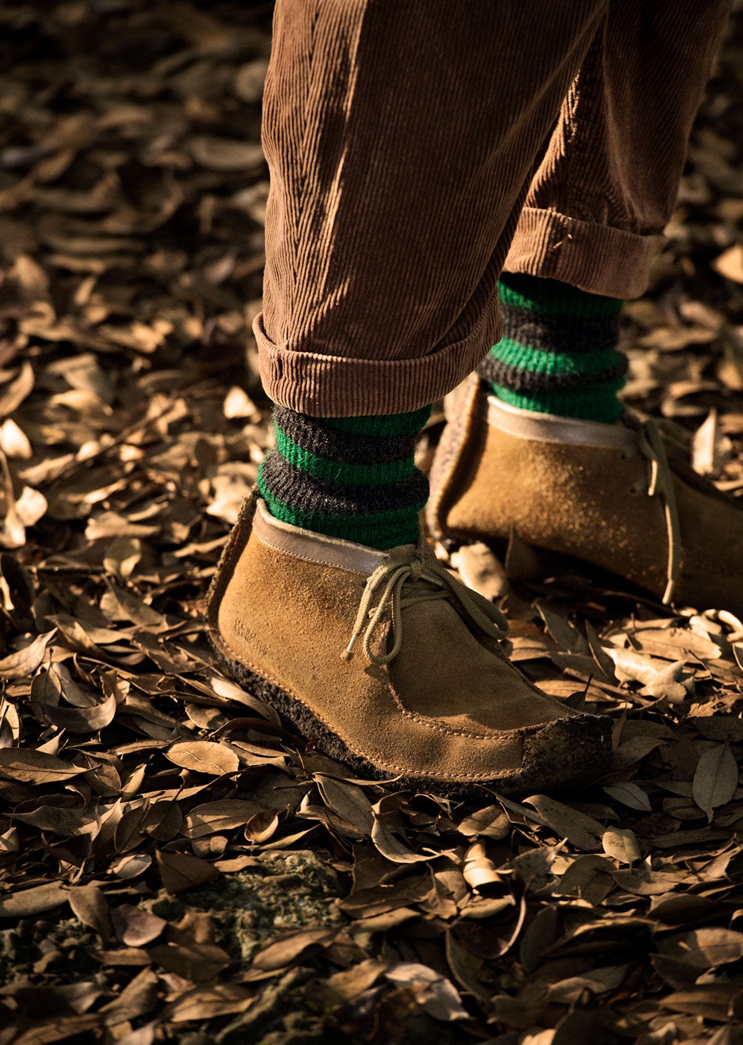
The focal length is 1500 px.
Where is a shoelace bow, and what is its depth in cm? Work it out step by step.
Location: (662, 490)
Endpoints: (647, 419), (670, 601)
Apparent size = sqrt((670 - 647)**2 + (601 - 419)**2) = 183 px
Physical size ~ 13.5 cm
Distance = focal length * physical size / apparent size = 1500 * 13.5 / 183 = 110.7 cm
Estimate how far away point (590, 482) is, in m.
1.115
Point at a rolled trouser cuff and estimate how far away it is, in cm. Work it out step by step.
Location: (370, 375)
Endpoints: (264, 385), (499, 338)
Apparent size = sqrt((499 - 264)**2 + (385 - 338)**2) = 240 px
Physical size ~ 14.4 cm
Distance = focal length * physical size / apparent size = 1500 * 14.4 / 240 = 90.0 cm
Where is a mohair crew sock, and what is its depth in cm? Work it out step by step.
Location: (346, 475)
Endpoints: (264, 461), (428, 490)
Apparent size = sqrt((428 - 264)**2 + (490 - 461)**2) = 167 px
Physical size ~ 10.6 cm
Distance = focal length * physical size / apparent size = 1500 * 10.6 / 167 = 95.2 cm
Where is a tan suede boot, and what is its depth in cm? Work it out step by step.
Location: (395, 665)
Endpoints: (220, 564), (595, 777)
Apparent size = sqrt((595 - 220)**2 + (777 - 564)**2) = 431 px
Physical size ~ 27.7 cm
Distance = focal length * physical size / apparent size = 1500 * 27.7 / 431 = 96.4 cm
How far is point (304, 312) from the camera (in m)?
0.876
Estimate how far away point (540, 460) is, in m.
1.115
